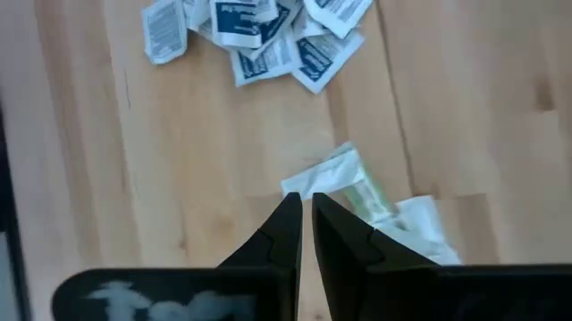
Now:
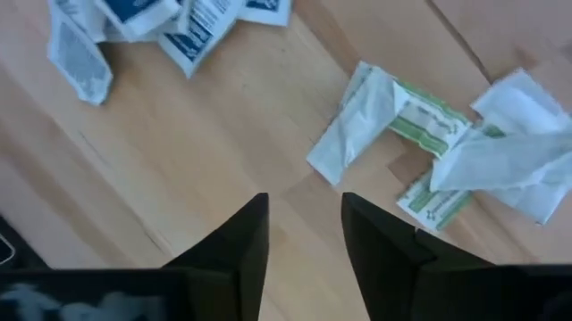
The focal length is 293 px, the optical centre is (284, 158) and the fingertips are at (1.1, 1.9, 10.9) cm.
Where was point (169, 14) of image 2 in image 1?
[252, 45]
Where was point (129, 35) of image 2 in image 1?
[216, 39]
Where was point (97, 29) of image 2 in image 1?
[196, 23]
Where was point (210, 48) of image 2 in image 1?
[262, 78]
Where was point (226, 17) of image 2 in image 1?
[283, 67]
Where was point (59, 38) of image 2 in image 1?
[161, 8]
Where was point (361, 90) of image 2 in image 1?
[339, 157]
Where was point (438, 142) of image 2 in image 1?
[367, 213]
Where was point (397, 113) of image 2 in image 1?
[352, 183]
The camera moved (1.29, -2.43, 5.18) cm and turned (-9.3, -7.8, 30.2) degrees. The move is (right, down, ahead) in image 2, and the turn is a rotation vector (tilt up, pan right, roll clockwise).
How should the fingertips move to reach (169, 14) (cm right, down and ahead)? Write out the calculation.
In image 1: (252, 45)
Lens distortion: small
Without the rotation = (252, 45) rotated by (9.3, 7.8, -30.2) degrees = (222, 15)
Shift in x = 222 - 169 = 53 px
Pixels from centre = 222 - 284 = -62 px
Depth = (focal length * move right - pixels from centre * move ahead) / shift = (293 * 1.29 - (-62) * 5.18) / 53 = (377.97 - (-321.16)) / 53 = 699.13 / 53 = 13.2 cm
Right of the camera = (x - centre x) * depth / focal length = (169 - 284) * 13.2 / 293 = -5.2 cm
Down from the camera = (y - centre y) * depth / focal length = (14 - 158) * 13.2 / 293 = -6.5 cm
From the fingertips = (right, down, depth) - fingertips = (-5.2, -6.5, 13.2) - (1.1, 1.9, 10.9) = (-6.3, -8.4, 2.3) cm
Between the fingers? no
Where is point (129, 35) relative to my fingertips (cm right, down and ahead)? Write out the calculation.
In image 1: (216, 39)
Lens distortion: small
Without the rotation = (216, 39) rotated by (9.3, 7.8, -30.2) degrees = (188, 31)
Shift in x = 188 - 129 = 59 px
Pixels from centre = 188 - 284 = -96 px
Depth = (focal length * move right - pixels from centre * move ahead) / shift = (293 * 1.29 - (-96) * 5.18) / 59 = (377.97 - (-497.28)) / 59 = 875.25 / 59 = 14.8 cm
Right of the camera = (x - centre x) * depth / focal length = (129 - 284) * 14.8 / 293 = -7.8 cm
Down from the camera = (y - centre y) * depth / focal length = (35 - 158) * 14.8 / 293 = -6.2 cm
From the fingertips = (right, down, depth) - fingertips = (-7.8, -6.2, 14.8) - (1.1, 1.9, 10.9) = (-8.9, -8.1, 3.9) cm
Between the fingers? no
